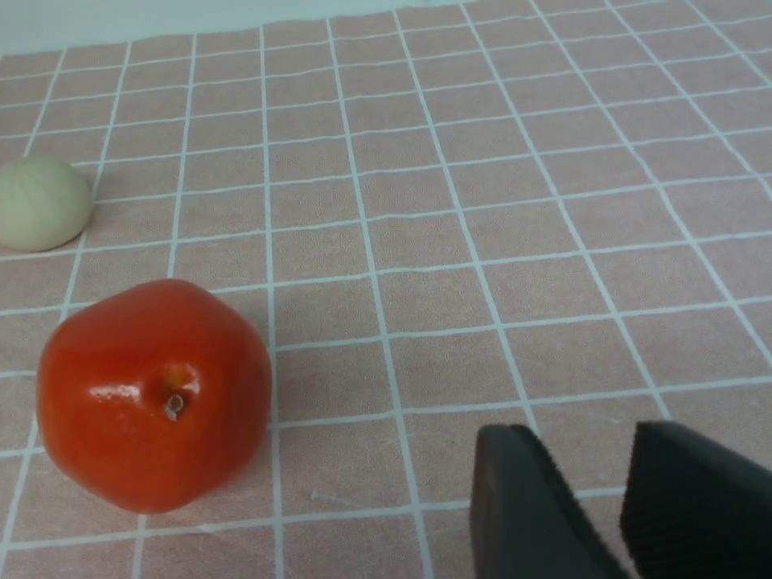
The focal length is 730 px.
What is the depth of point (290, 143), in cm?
43.1
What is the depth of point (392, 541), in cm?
25.0
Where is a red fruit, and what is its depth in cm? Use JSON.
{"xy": [152, 393], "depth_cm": 22.0}
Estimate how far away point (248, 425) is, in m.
0.241
